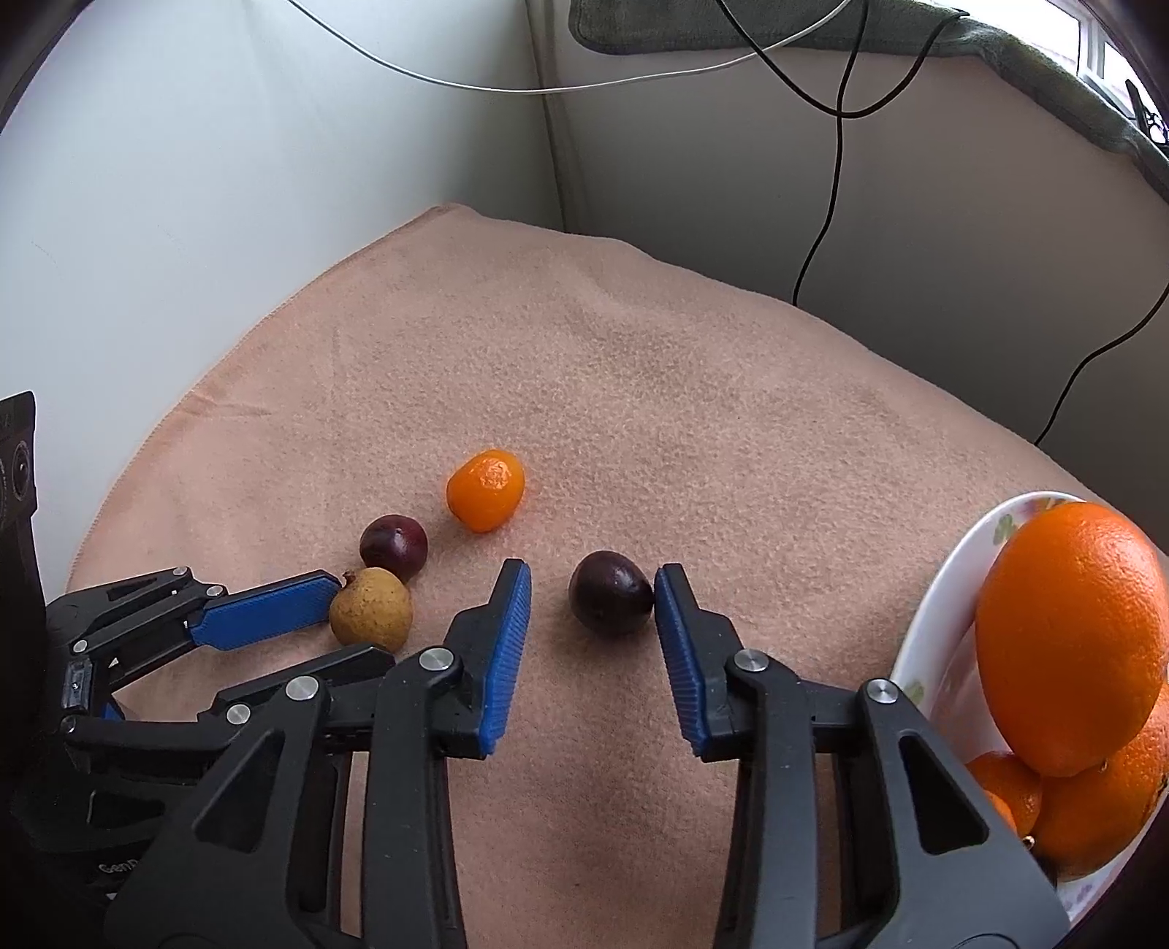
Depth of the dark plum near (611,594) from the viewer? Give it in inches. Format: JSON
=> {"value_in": 4.6}
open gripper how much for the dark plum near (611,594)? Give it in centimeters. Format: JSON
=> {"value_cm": 2.5}
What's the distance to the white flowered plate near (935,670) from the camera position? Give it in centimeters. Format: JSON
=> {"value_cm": 8.5}
